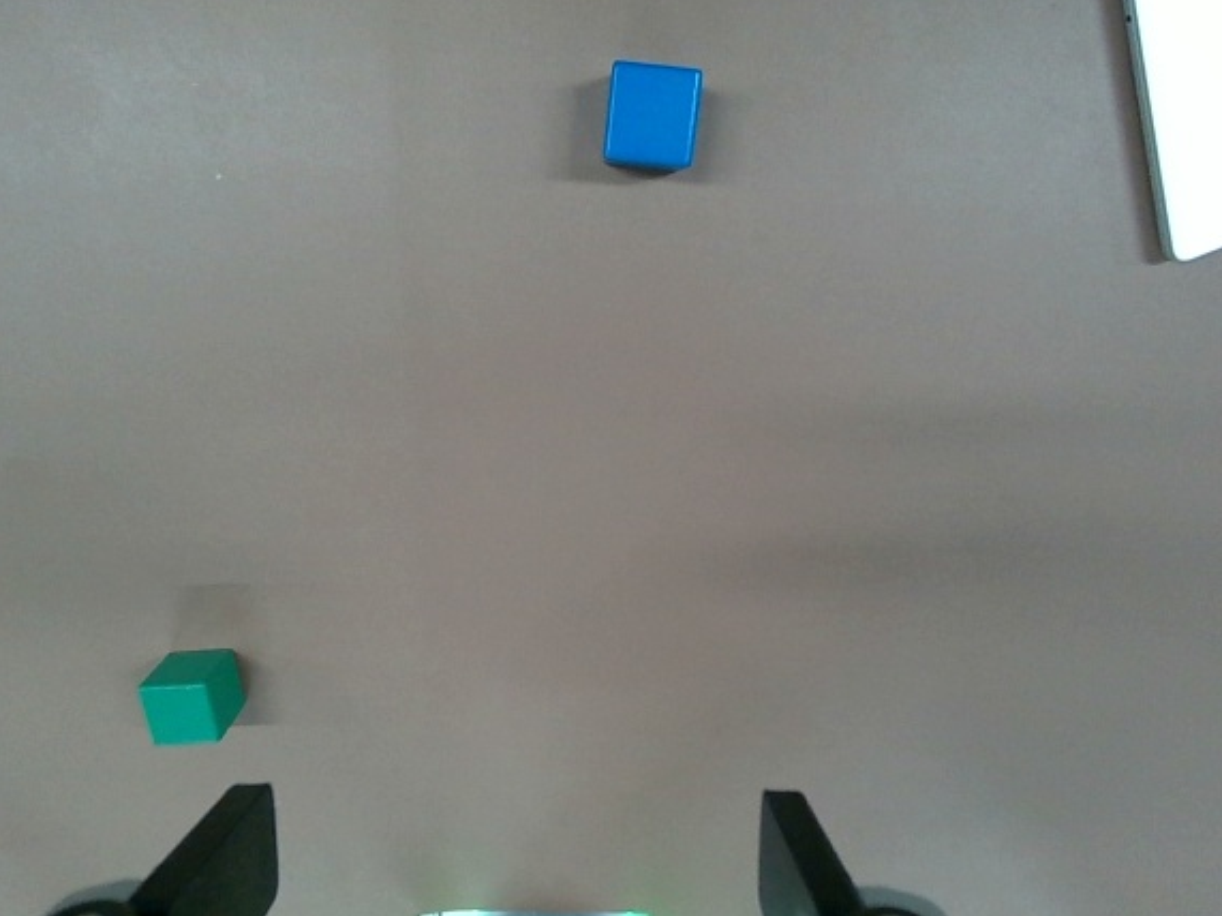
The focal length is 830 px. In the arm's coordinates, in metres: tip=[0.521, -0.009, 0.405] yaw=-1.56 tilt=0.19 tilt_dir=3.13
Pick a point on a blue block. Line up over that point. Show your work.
Blue block: pixel (653, 99)
Going straight down, the gripper lands at: (560, 413)
Offset right in the image ~ 0.054 m
Offset up in the image ~ 0.183 m
Image right, in the arm's axes = (cos(yaw), sin(yaw)) = (cos(-1.56), sin(-1.56)) = (0.011, -1.000)
Image up, in the arm's axes = (-sin(yaw), cos(yaw)) = (1.000, 0.011)
Move = offset right * image right + offset up * image up = 0.054 * (0.011, -1.000) + 0.183 * (1.000, 0.011) = (0.184, -0.052) m
New position = tip + move = (0.521, -0.009) + (0.184, -0.052) = (0.705, -0.061) m
Length of the move = sqrt(0.184**2 + (-0.052)**2) = 0.191 m
Lined up before the move (within 0.02 m)? 0.191 >= 0.02, so no
